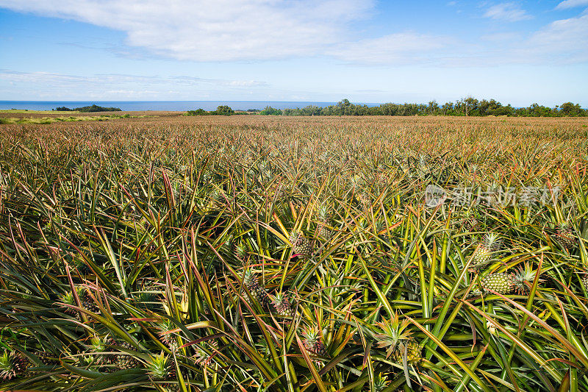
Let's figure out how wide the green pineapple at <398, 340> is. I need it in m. around 0.106 m
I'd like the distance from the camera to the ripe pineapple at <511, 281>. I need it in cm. around 133.2 cm
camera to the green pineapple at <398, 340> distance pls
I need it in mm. around 1042 mm
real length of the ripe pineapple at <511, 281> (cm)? around 26.3 cm
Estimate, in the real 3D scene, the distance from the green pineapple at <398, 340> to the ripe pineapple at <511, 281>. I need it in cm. around 67.3 cm
